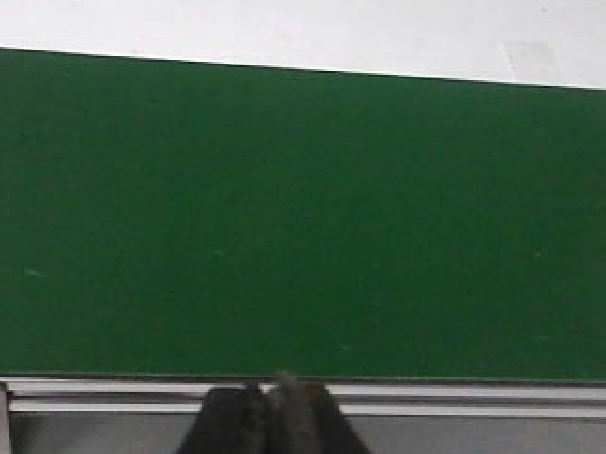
Verify: the spot at column 470, row 342 has smaller depth from the camera than the spot at column 539, row 126.
[1] Yes [2] No

[1]

How far is the spot at column 216, row 30 from me, looking through this camera?
[1] 0.148 m [2] 0.223 m [3] 0.334 m [4] 0.501 m

[4]

Please identify which of the spot at column 116, row 355 and the spot at column 81, row 451 is nearest the camera.
[1] the spot at column 81, row 451 [2] the spot at column 116, row 355

[2]

